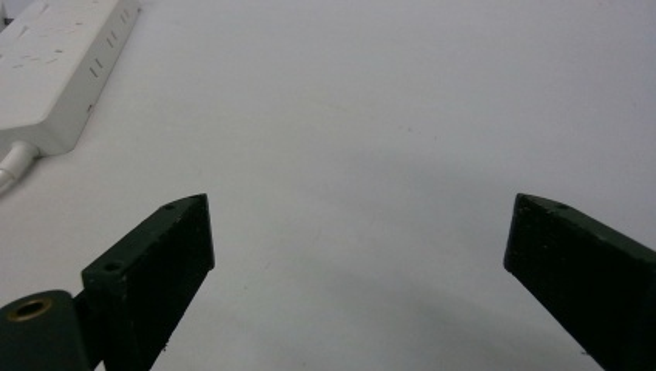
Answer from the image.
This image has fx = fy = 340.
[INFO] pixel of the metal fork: Not in the image.
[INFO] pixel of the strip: (53, 70)
